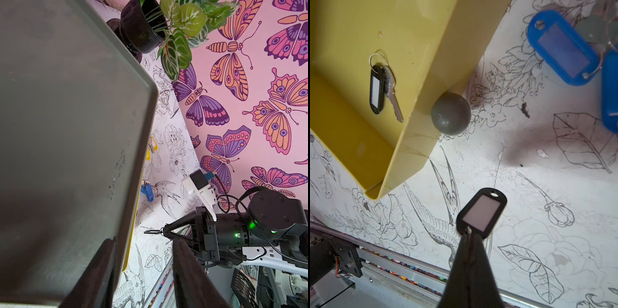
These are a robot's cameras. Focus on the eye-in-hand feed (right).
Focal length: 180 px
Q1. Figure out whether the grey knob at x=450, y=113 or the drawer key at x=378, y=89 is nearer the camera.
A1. grey knob

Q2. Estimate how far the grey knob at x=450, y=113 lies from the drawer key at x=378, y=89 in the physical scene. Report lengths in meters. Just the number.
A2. 0.113

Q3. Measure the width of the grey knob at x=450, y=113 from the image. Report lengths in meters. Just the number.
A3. 0.027

